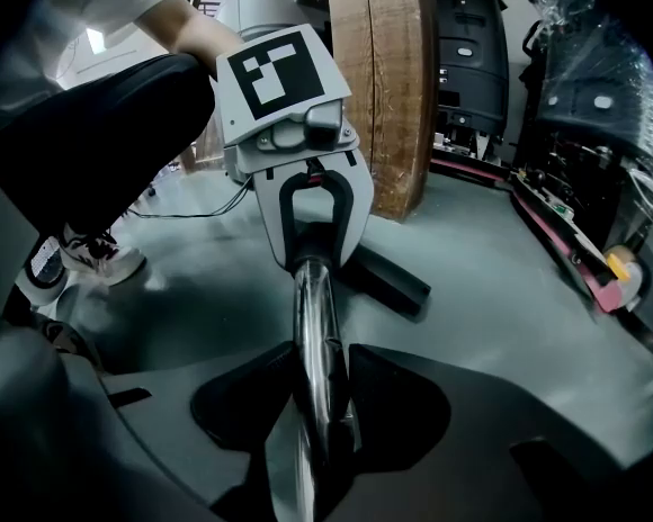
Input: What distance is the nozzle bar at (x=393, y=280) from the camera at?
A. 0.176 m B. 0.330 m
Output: A
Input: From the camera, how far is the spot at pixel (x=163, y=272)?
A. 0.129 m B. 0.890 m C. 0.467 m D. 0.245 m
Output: D
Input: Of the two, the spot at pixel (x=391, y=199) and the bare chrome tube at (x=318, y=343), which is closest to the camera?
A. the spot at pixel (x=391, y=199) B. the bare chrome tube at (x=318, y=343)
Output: B
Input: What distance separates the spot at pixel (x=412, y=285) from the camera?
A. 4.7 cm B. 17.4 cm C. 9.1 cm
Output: B
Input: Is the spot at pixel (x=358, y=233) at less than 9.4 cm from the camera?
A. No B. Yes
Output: A
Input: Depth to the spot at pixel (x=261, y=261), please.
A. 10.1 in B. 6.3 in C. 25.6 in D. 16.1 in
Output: A
